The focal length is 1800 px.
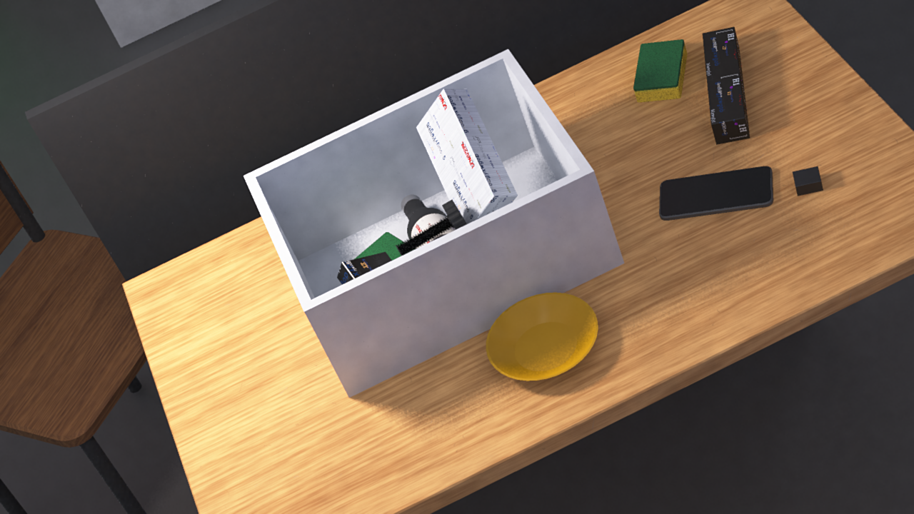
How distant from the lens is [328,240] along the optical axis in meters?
2.538

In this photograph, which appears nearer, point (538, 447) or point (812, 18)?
point (538, 447)

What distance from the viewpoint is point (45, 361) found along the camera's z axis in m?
3.208

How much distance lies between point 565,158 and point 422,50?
0.465 meters

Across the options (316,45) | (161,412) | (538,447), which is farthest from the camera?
(161,412)

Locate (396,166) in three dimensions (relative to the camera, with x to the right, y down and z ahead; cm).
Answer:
(-8.4, -12.6, 250.1)

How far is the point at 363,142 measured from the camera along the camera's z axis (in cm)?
245.6

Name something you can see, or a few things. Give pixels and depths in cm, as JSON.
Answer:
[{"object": "box", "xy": [725, 86], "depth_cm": 247.9}, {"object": "bolt", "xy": [435, 230], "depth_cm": 232.0}]

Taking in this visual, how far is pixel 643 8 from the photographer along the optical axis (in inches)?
110.53

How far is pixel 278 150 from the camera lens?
2.732 meters

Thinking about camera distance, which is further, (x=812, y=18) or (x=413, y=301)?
(x=812, y=18)

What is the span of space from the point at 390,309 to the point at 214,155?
558 mm

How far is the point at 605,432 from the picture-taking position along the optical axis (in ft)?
10.908

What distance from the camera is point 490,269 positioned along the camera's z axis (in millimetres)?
2282

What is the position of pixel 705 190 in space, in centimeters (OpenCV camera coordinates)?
(33.0, -8.8, 239.4)

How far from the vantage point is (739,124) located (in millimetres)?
2433

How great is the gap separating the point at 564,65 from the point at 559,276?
0.590 m

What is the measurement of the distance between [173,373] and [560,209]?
59.6 cm
